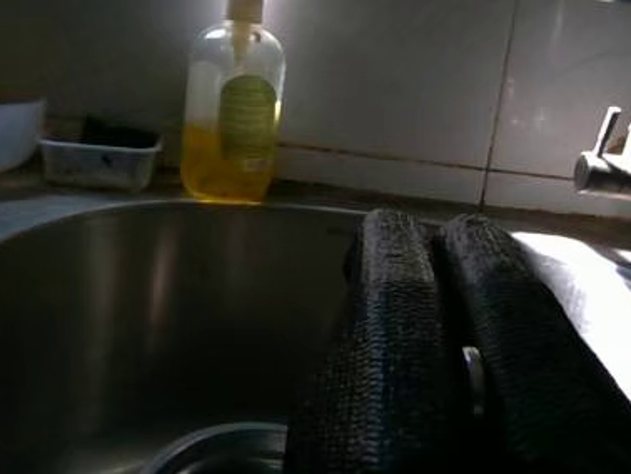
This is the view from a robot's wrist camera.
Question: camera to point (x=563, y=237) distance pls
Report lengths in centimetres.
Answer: 51.8 centimetres

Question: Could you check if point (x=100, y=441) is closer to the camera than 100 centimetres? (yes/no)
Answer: yes

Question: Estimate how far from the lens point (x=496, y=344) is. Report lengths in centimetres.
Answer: 6.8 centimetres

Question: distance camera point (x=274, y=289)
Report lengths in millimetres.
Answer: 523 millimetres

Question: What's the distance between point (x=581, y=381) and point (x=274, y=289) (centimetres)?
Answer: 46.3 centimetres

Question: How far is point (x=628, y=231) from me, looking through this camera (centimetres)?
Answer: 55.1 centimetres

